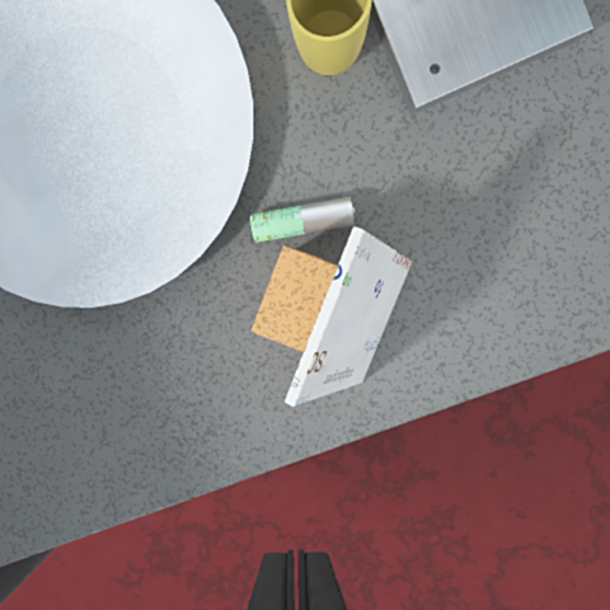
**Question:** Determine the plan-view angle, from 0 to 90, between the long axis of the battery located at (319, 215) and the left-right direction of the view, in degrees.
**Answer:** 9°.

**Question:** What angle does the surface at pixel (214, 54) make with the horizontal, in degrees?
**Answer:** 24°.

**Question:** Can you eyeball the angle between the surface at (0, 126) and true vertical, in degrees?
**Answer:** 90°.

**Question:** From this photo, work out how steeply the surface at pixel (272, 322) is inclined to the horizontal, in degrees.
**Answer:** 0°.

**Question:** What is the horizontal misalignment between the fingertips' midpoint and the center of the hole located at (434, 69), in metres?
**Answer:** 0.188 m.

